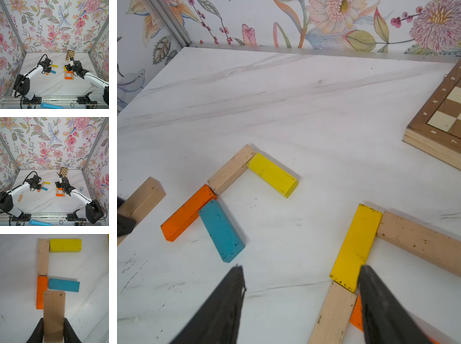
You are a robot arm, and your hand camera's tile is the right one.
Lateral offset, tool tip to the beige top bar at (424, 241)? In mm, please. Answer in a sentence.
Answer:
The lateral move that lines the hand up with the beige top bar at (424, 241) is 136 millimetres to the right.
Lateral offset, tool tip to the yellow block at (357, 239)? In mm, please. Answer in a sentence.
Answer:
The lateral move that lines the hand up with the yellow block at (357, 239) is 68 millimetres to the right.
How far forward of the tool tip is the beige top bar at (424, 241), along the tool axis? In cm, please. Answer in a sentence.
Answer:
Measured along the approach axis, the fingertips are short of the beige top bar at (424, 241) by 10.6 centimetres.
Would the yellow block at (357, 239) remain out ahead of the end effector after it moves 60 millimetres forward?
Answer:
yep
